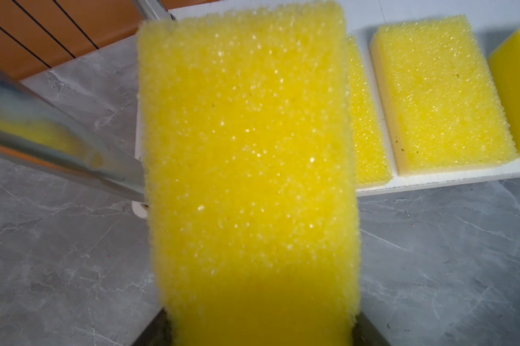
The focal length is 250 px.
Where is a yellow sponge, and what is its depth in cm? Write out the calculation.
Location: (445, 116)
Edge pixels: (423, 21), (458, 169)
Span in pixels = sqrt((458 - 423)^2 + (169 - 21)^2) = 152 px
Actual span: about 11.3 cm
Distance = focal length * actual span / span in pixels = 250 * 11.3 / 152 = 18.6 cm
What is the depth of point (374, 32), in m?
0.222
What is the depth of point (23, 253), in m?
0.264
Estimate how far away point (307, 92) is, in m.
0.072
